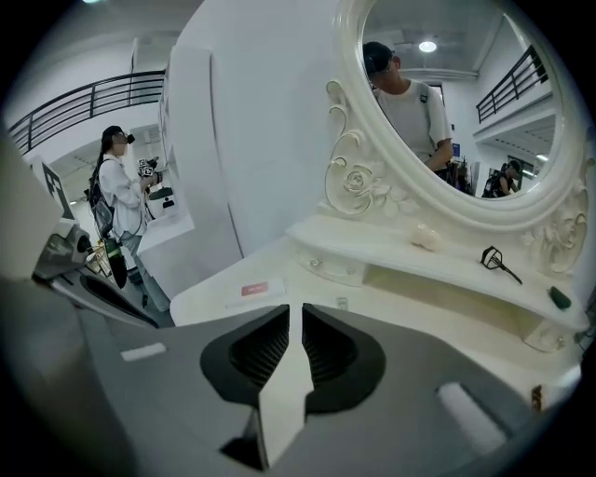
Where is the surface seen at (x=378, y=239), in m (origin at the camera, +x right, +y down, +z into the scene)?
(0.159, 0.009, 0.242)

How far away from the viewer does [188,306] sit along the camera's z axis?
9.30 inches

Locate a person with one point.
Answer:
[116,199]

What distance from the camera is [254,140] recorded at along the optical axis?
494 millimetres

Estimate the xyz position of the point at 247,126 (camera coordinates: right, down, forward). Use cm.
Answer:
(-19.9, -45.8, 48.8)

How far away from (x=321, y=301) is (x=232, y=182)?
0.760 m

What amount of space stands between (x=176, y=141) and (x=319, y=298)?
37.21 inches

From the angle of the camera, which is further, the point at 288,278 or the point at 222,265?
the point at 222,265

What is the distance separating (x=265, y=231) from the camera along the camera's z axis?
0.680 metres

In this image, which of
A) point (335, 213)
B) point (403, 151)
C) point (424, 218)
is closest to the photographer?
point (403, 151)

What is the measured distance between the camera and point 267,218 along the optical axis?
629 mm

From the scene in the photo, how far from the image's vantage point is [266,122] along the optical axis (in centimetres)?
41.8

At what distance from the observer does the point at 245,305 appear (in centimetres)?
24.3

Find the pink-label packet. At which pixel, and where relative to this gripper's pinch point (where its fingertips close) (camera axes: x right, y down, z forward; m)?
(253, 289), offset (-0.074, 0.055, 0.158)

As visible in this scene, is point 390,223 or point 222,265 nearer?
point 390,223

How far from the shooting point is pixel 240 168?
62.5cm

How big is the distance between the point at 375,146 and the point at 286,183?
0.314m

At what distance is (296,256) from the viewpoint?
0.337 m

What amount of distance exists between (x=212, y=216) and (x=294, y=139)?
68.0 centimetres
